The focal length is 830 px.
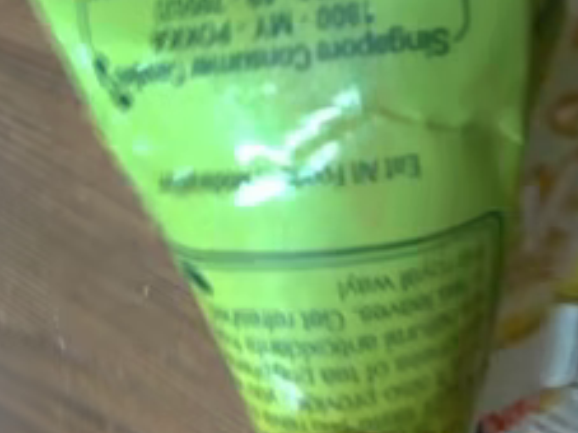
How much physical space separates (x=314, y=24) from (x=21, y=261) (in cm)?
19.4

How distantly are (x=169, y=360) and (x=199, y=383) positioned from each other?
0.033ft

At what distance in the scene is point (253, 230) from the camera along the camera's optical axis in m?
0.064

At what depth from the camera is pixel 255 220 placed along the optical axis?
2.49 inches

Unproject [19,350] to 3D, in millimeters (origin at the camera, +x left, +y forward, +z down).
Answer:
(80, 262, 40)

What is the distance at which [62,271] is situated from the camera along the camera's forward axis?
22.0 centimetres

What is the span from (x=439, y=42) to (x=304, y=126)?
0.037 feet

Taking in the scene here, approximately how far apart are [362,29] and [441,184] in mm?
13

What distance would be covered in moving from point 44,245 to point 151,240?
0.050m

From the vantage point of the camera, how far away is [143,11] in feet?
0.202

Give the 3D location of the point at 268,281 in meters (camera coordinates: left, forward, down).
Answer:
(0.001, 0.065, 0.005)

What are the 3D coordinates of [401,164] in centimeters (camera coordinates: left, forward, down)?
(-0.8, 5.9, -0.4)

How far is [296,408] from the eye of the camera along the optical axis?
0.068 meters

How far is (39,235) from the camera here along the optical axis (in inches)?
8.70

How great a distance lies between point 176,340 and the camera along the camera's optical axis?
0.195m

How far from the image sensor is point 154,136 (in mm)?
65

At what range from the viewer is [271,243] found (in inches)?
2.50
